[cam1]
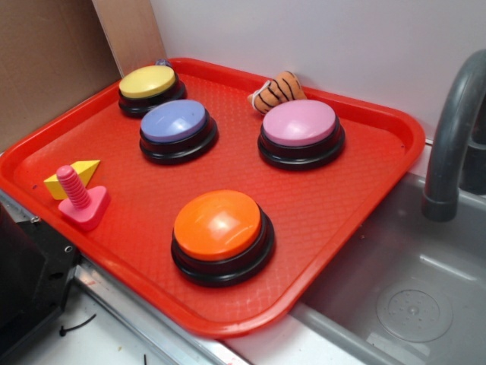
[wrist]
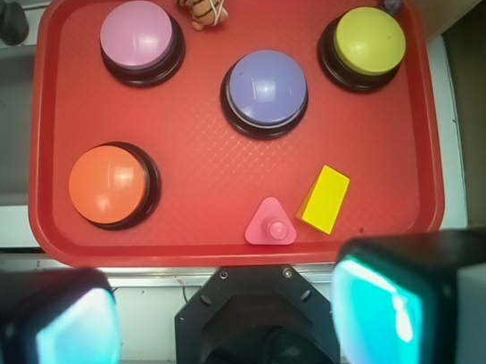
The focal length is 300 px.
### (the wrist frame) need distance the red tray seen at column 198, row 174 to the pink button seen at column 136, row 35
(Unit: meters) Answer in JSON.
{"estimate_m": 0.143}

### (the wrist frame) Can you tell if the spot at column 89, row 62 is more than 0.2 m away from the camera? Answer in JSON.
{"estimate": true}

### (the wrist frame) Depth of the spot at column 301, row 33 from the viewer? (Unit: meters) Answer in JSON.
{"estimate_m": 0.308}

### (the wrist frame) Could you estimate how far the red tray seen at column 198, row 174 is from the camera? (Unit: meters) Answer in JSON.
{"estimate_m": 0.289}

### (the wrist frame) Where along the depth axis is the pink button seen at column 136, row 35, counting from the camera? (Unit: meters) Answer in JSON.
{"estimate_m": 0.263}

